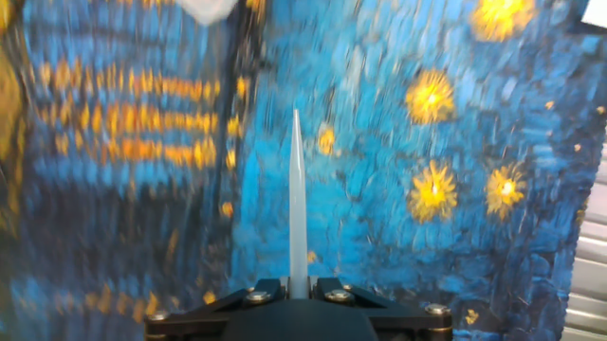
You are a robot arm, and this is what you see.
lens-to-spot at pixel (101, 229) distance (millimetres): 466
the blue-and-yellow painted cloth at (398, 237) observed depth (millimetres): 451
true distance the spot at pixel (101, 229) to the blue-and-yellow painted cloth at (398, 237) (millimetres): 319
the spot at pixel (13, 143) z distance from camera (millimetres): 452
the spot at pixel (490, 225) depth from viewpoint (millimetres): 444
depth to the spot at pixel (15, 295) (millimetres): 486
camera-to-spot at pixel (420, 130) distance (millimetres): 429
